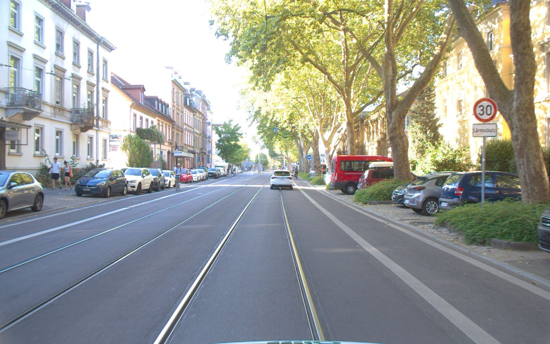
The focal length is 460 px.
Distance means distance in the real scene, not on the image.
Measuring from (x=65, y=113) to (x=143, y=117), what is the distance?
21359 millimetres

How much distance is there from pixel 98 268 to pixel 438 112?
44572mm

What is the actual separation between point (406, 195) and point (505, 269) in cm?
955

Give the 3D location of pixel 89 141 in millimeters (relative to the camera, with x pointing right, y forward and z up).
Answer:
(-16121, 39222, 2237)

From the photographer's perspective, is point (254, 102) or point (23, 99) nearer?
point (23, 99)

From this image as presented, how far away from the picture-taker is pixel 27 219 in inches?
603

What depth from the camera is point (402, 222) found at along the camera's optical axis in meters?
14.8

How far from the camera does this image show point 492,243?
32.9ft

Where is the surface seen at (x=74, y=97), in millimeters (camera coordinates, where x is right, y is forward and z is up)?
(-16166, 36413, 5358)

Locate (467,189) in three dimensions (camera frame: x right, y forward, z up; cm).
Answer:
(563, 1384, -59)

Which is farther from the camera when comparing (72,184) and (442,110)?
(442,110)

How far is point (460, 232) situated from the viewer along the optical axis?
11.5m

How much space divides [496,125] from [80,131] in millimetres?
33063

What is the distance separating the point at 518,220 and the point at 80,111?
34.6 meters

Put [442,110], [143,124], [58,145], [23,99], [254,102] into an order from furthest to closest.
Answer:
[254,102] > [143,124] > [442,110] > [58,145] > [23,99]

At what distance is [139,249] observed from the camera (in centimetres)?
884

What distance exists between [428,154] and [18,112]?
2930cm

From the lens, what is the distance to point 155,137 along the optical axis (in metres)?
54.0

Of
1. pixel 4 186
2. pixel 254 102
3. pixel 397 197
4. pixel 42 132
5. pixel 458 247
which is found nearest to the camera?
pixel 458 247

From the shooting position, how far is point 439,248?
9934 millimetres

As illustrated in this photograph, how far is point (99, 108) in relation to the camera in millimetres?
40462

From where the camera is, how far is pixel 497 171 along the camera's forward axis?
14328 millimetres

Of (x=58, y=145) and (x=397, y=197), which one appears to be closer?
(x=397, y=197)
